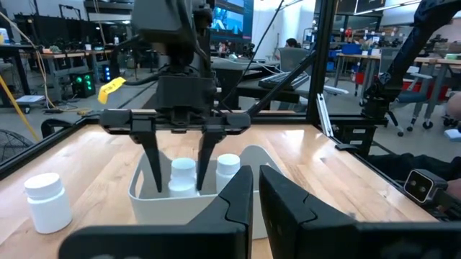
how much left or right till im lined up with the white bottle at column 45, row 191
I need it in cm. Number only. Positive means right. -24.8
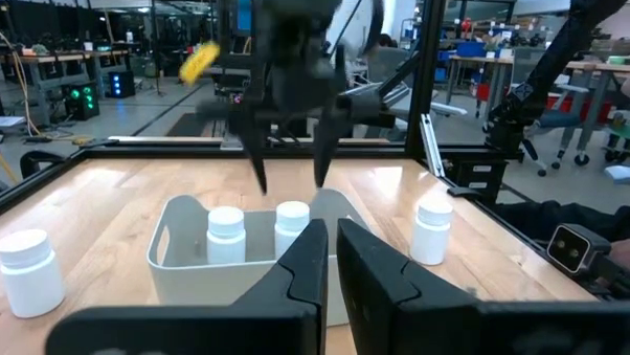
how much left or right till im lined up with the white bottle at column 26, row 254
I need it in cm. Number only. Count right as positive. -24.7
